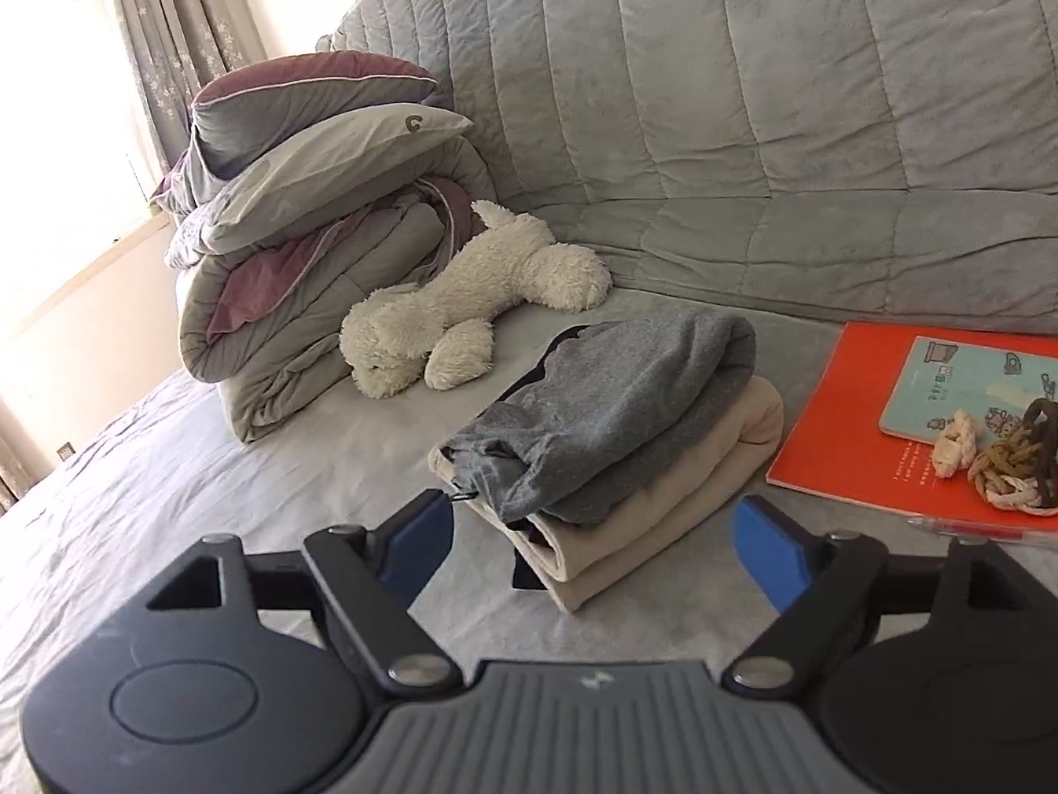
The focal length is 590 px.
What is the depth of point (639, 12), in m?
0.534
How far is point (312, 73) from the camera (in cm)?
70.3
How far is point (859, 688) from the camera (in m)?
0.051
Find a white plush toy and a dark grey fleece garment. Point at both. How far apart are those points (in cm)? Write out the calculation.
White plush toy: pixel (401, 333), depth ~ 60.9 cm
Dark grey fleece garment: pixel (624, 397), depth ~ 32.5 cm
Offset across the image ~ 22.9 cm
Depth offset = 60.9 - 32.5 = 28.4 cm
Distance = sqrt(offset across the image**2 + depth offset**2) = sqrt(22.9**2 + 28.4**2) = 36.5 cm
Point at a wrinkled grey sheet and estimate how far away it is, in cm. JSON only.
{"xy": [165, 476], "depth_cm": 72.3}
